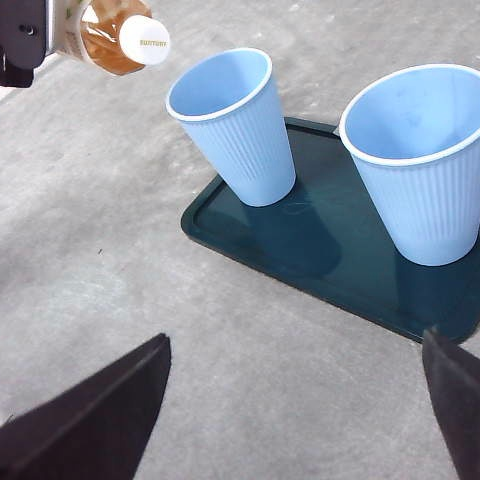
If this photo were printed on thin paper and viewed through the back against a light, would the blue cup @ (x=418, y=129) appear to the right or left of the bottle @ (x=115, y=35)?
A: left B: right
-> A
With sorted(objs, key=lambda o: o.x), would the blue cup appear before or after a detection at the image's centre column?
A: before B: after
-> B
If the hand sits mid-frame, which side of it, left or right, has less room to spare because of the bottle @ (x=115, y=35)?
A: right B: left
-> B
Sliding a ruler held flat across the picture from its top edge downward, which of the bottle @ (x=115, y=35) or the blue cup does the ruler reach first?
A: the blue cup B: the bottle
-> B
